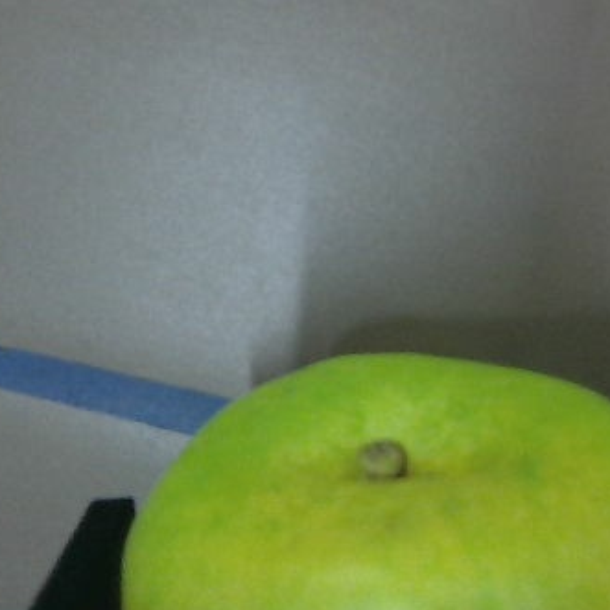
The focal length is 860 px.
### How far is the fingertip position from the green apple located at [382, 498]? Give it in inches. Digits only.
2.0

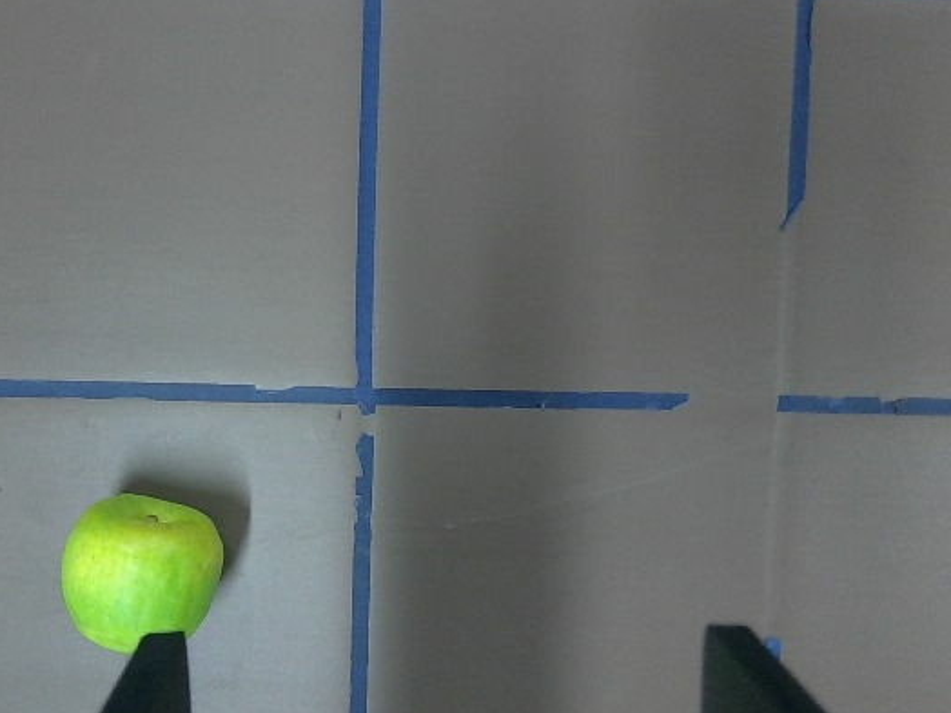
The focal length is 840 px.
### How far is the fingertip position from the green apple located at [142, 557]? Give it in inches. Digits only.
11.5

